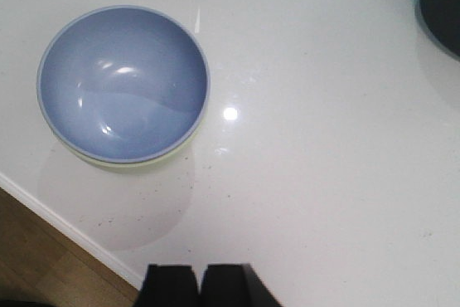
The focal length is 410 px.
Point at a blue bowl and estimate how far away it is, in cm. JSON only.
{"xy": [123, 82], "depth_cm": 37.6}
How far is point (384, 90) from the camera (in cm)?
41.6
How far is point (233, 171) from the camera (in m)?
0.38
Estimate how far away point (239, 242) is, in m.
0.35
